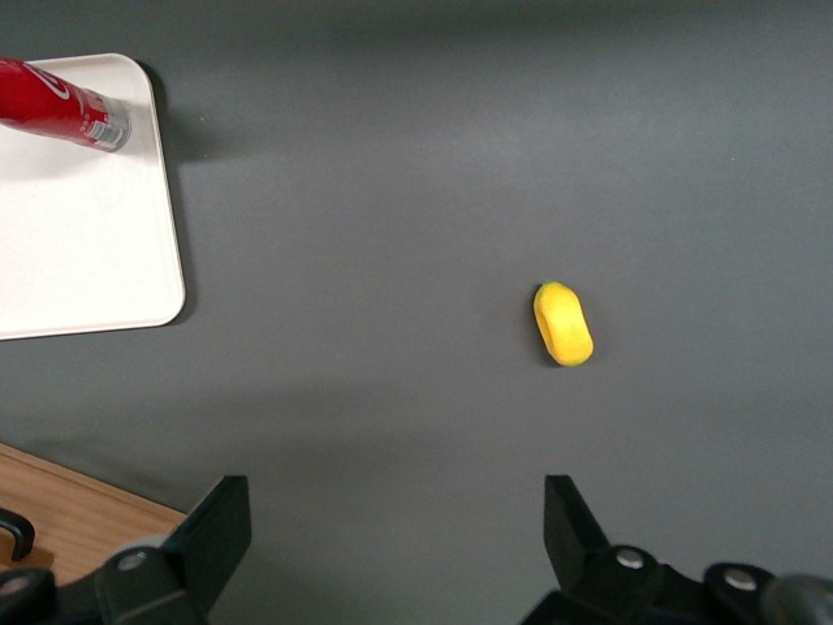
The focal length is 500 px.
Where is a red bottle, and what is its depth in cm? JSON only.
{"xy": [59, 103], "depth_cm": 38.9}
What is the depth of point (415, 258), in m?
0.511
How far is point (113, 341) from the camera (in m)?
0.520
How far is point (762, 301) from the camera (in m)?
0.521
